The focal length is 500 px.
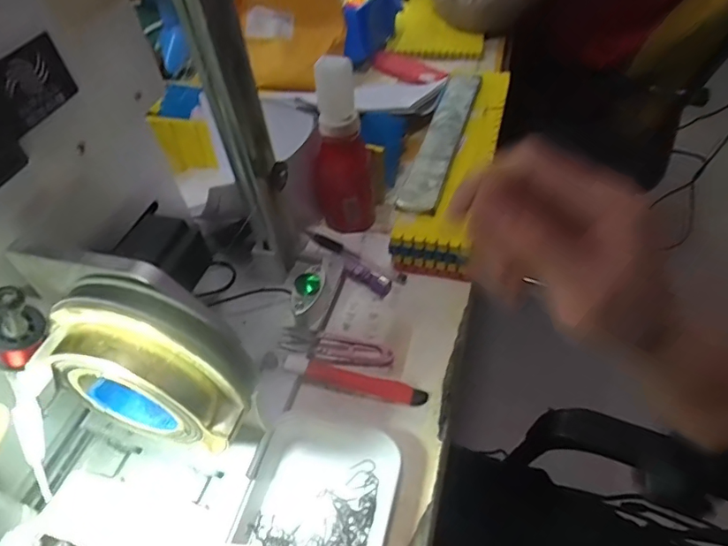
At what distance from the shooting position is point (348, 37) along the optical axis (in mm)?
768

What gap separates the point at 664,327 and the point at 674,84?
757mm

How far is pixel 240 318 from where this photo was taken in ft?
1.53

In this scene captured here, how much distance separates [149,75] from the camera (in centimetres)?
40.8

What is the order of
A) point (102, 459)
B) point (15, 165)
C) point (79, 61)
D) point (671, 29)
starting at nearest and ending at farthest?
point (15, 165), point (79, 61), point (102, 459), point (671, 29)

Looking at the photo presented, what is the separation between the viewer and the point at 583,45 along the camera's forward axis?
2.867ft

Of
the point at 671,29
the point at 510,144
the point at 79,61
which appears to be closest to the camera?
the point at 79,61

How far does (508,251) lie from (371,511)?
22.0cm

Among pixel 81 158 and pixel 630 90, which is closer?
pixel 81 158

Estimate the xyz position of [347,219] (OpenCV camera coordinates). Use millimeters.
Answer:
(-18, -59, 549)

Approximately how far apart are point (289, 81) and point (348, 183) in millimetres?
335

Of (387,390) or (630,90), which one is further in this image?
(630,90)

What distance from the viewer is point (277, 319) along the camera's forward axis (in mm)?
459

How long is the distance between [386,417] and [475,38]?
63.2cm

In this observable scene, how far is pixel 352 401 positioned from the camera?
16.73 inches

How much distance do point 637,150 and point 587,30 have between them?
42.1cm

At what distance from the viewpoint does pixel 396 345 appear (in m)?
0.46

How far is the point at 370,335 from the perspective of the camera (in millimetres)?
471

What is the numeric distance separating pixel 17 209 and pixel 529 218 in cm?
30.3

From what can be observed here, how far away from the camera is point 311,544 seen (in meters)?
0.35

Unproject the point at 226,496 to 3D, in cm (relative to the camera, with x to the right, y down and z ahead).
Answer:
(-9.6, 15.7, 35.1)

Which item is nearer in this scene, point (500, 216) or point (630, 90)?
point (500, 216)

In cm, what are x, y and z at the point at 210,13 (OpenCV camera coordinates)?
(-9.9, -16.7, 32.2)
